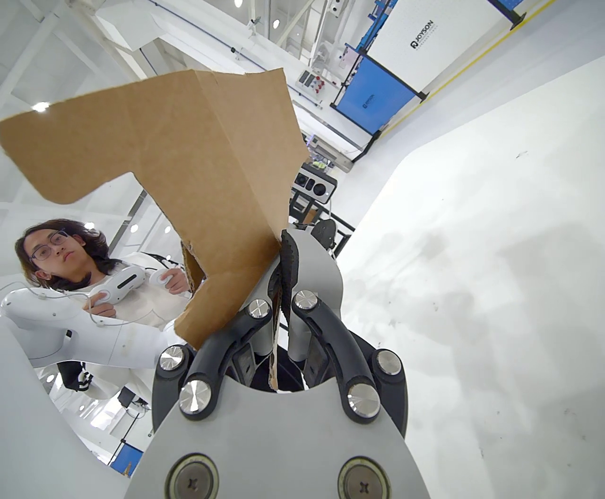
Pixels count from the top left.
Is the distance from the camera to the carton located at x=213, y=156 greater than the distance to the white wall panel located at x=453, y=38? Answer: No
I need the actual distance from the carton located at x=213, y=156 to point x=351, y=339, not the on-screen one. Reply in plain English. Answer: The straight-line distance between the carton located at x=213, y=156 and point x=351, y=339 is 8.6 cm.
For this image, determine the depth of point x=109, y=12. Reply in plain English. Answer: The estimated depth of point x=109, y=12 from the camera is 208.7 cm.
